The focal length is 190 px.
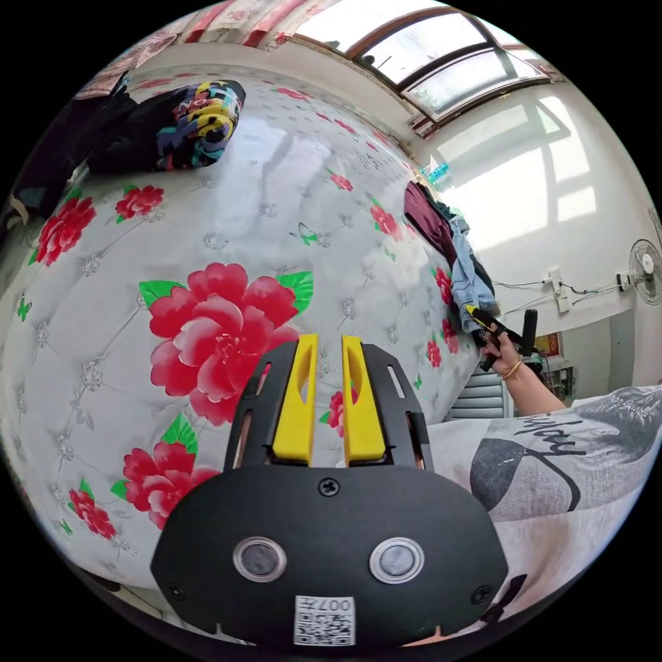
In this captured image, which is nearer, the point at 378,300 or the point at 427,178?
the point at 378,300

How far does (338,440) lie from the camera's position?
26.4cm

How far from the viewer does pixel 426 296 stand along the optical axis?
53.2 centimetres

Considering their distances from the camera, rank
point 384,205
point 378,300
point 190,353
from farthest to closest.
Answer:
point 384,205 > point 378,300 > point 190,353

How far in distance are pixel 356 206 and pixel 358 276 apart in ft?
0.777

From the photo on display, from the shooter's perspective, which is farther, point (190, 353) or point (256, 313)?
point (256, 313)

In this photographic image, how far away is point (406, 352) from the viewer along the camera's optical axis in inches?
16.01

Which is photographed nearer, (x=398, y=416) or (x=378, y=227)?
(x=398, y=416)

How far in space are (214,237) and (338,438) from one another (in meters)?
0.343

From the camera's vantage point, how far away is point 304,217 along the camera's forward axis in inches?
12.89

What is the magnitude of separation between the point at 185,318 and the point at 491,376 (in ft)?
6.423

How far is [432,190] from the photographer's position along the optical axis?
1067mm

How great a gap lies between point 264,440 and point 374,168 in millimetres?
946

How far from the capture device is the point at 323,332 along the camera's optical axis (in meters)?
0.292

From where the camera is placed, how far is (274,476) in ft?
0.158

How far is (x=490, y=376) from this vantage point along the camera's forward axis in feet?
4.422

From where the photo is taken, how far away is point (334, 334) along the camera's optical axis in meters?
0.302

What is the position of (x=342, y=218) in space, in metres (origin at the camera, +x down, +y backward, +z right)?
(-0.270, -0.392, 0.019)

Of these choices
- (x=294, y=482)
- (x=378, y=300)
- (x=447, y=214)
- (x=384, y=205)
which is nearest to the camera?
(x=294, y=482)

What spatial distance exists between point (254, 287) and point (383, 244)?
0.366 metres

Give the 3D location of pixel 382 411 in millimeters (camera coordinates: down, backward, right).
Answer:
(31, -76, 20)

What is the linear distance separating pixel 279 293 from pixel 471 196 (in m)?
1.936

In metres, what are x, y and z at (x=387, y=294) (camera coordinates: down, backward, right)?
(-0.096, -0.412, 0.118)
